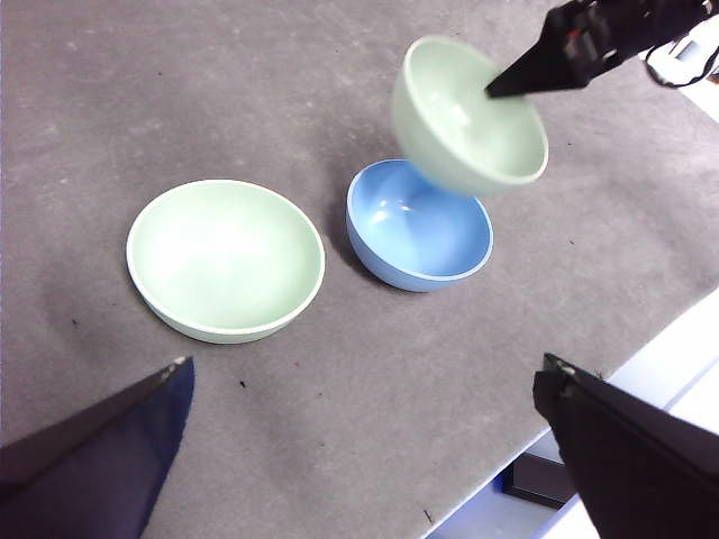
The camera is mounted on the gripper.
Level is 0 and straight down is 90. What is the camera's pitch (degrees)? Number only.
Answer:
51
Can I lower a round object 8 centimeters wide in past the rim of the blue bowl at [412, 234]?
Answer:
Yep
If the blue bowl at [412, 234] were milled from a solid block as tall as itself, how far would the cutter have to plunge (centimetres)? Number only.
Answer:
5
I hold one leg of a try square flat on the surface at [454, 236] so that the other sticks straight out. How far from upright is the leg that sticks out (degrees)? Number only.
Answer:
53
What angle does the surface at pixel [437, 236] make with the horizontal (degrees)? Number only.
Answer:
34
